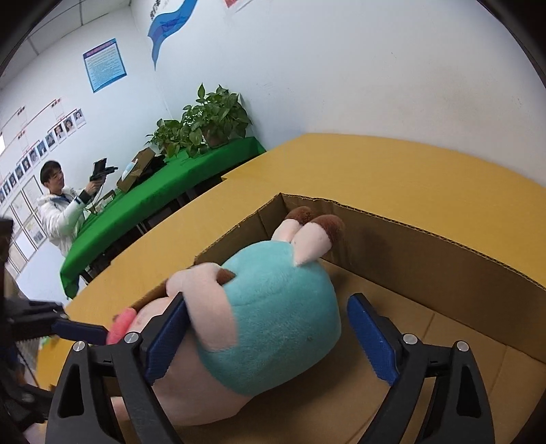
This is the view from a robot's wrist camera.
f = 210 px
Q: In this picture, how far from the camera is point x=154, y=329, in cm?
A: 7.2 centimetres.
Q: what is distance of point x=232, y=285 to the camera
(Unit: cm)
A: 10.0 centimetres.
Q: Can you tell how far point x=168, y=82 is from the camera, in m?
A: 1.319 metres.
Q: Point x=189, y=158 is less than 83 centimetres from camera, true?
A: No.
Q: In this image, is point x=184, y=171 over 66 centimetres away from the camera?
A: Yes.
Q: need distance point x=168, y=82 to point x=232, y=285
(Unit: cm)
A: 203.8 centimetres.
